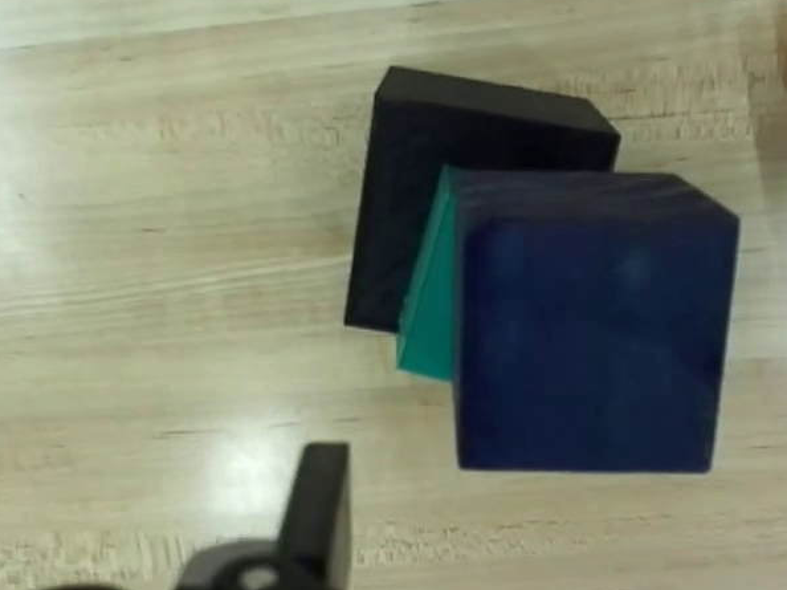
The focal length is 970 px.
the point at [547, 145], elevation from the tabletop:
6.9 cm
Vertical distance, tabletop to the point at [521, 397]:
16.3 cm
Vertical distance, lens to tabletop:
33.1 cm
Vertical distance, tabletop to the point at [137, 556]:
0.0 cm
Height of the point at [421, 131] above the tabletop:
7.0 cm
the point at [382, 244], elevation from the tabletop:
7.0 cm
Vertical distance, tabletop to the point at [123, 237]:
0.0 cm
